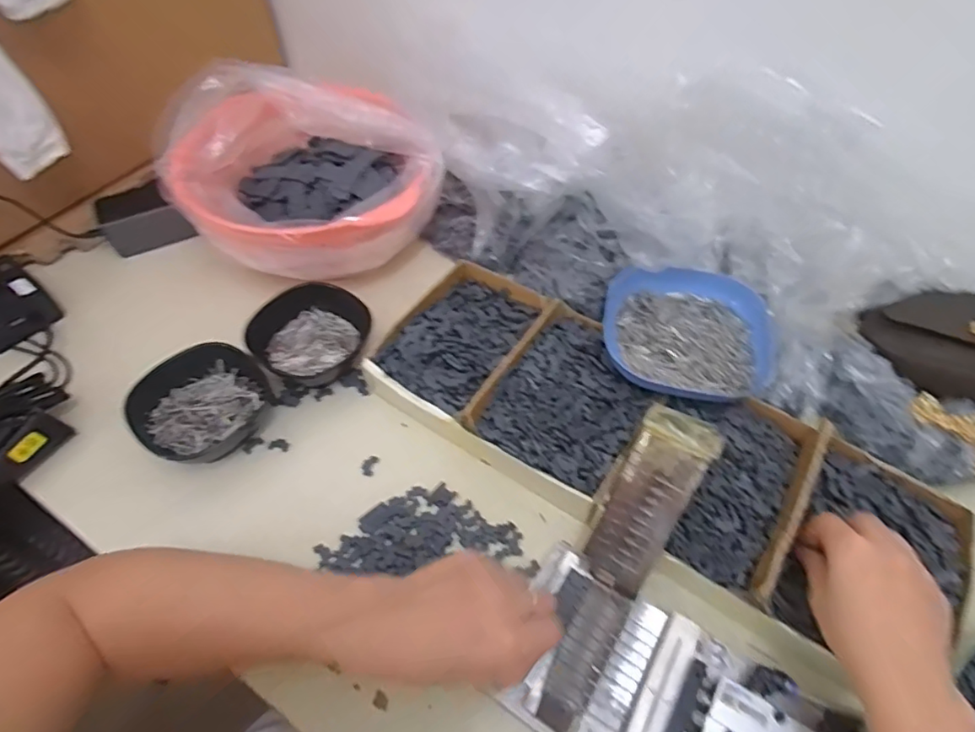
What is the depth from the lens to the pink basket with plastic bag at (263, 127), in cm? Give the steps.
Edge pixels: (155, 166), (444, 166)
Real size parallel to the image plane ≈ 30.2 cm
Size in pixels = 444 - 155 = 289 px
Focal length ≈ 560 px
Distance = focal length * real size / size in pixels = 560 * 30.2 / 289 = 58.5 cm
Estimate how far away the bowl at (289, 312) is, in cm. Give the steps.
Edge pixels: (244, 334), (370, 334)
Real size parallel to the image plane ≈ 12.1 cm
Size in pixels = 370 - 244 = 126 px
Distance = focal length * real size / size in pixels = 560 * 12.1 / 126 = 53.8 cm
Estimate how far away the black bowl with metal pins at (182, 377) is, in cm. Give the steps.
Edge pixels: (142, 445), (255, 360)
Real size parallel to the image plane ≈ 12.5 cm
Size in pixels = sqrt((255 - 142)^2 + (445 - 360)^2) = 141 px
Distance = focal length * real size / size in pixels = 560 * 12.5 / 141 = 49.6 cm
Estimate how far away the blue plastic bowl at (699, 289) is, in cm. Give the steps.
Edge pixels: (603, 334), (773, 334)
Real size parallel to the image plane ≈ 15.4 cm
Size in pixels = 773 - 603 = 170 px
Distance = focal length * real size / size in pixels = 560 * 15.4 / 170 = 50.7 cm
